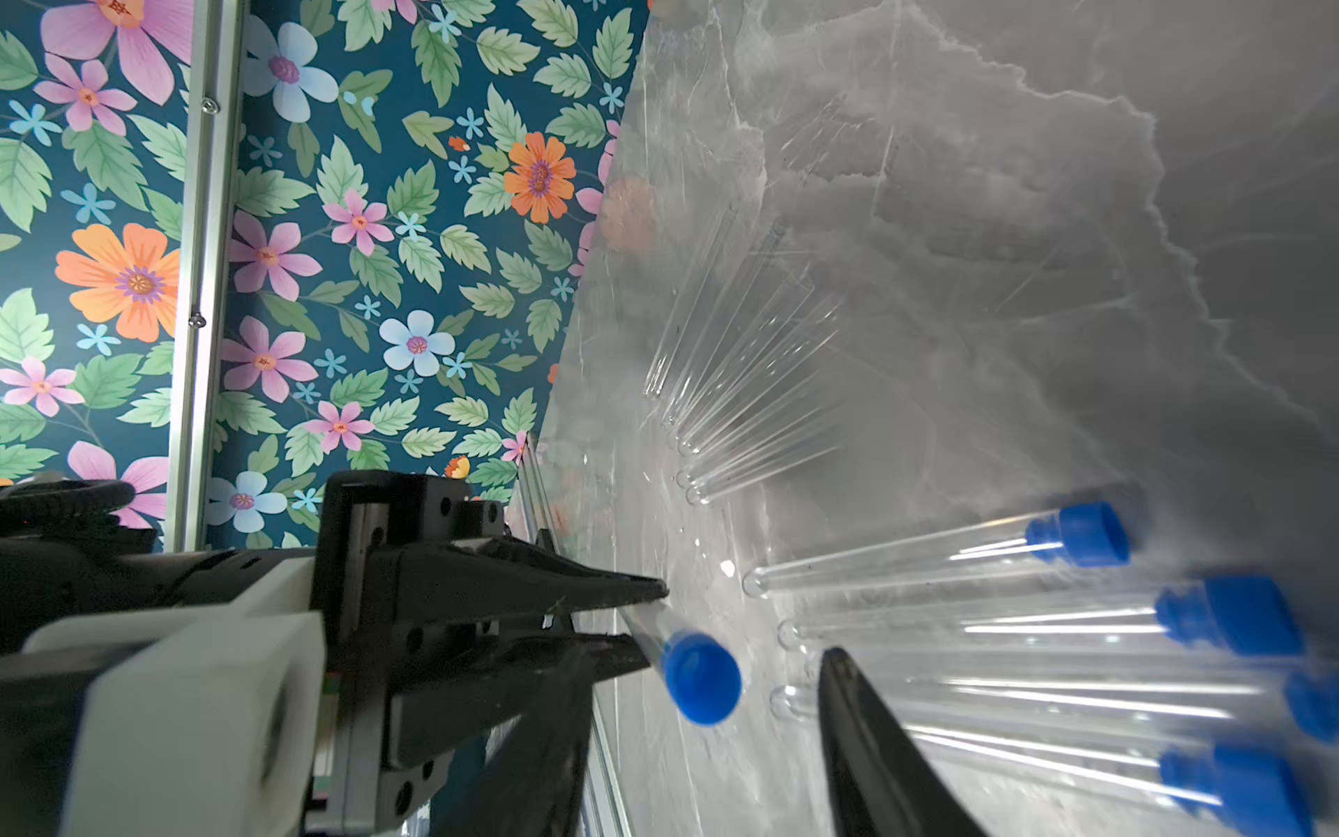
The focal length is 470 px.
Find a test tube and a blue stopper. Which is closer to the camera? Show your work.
Test tube: at (1076, 536), depth ≈ 12.7 cm
Blue stopper: at (1248, 777), depth ≈ 9.6 cm
Depths: 9.6 < 12.7
Closer: blue stopper
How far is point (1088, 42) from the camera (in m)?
0.154
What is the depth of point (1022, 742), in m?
0.139
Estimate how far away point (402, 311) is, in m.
0.627
